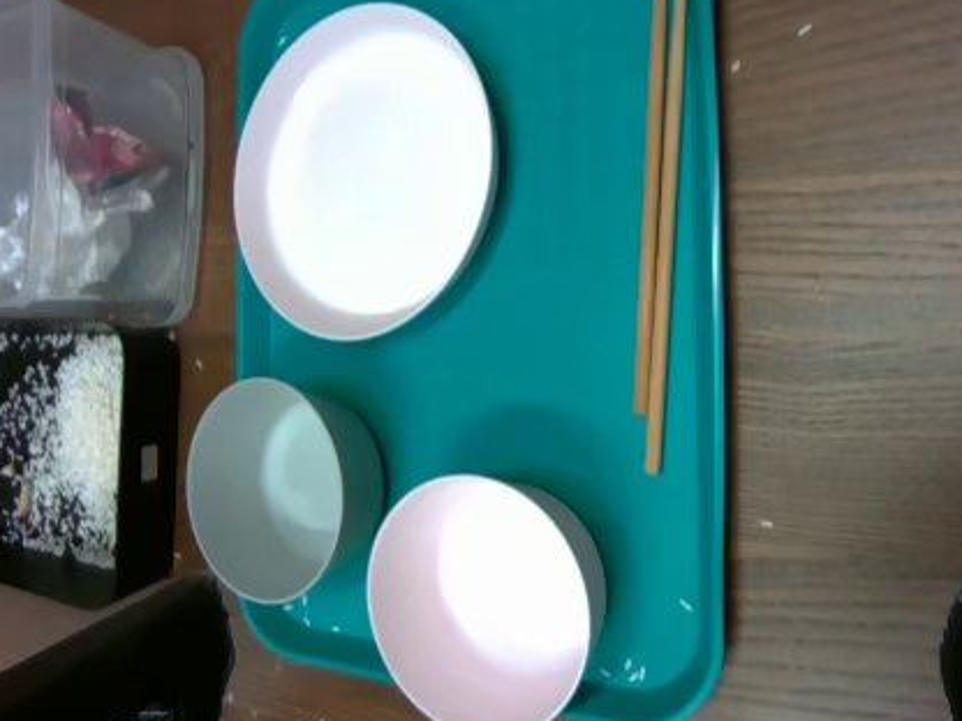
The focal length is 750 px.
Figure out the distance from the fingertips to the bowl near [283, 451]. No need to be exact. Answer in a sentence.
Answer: The bowl near [283, 451] is 40cm away.
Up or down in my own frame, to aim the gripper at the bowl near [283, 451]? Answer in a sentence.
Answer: In the gripper frame, the vertical direction toward the bowl near [283, 451] is down.
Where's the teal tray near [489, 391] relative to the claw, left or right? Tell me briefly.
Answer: Left.
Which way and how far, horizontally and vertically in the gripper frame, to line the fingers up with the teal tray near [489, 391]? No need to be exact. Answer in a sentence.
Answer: It's 5cm left and 12cm down in the gripper's frame.
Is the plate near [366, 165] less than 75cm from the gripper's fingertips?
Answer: yes
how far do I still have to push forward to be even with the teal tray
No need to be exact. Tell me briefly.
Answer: Around 28cm to go.
